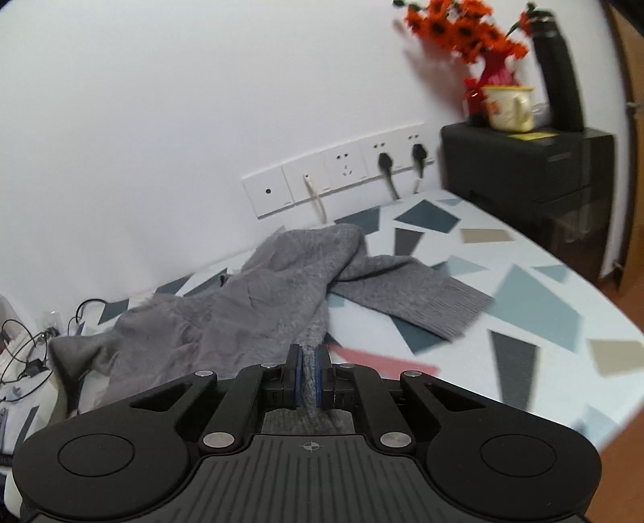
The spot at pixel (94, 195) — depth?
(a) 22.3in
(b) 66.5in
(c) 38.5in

a

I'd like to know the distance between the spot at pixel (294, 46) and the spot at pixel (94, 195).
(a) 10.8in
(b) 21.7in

b

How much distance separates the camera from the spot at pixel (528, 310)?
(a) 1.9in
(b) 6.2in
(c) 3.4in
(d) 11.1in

d

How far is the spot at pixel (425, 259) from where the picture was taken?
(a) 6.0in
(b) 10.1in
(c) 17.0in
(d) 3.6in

c

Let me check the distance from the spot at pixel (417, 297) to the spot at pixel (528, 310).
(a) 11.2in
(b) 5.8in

b

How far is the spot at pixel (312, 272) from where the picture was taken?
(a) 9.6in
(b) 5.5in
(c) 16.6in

c

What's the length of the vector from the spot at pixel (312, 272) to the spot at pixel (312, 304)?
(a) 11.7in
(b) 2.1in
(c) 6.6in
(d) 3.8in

b

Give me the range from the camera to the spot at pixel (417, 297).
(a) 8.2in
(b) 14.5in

b

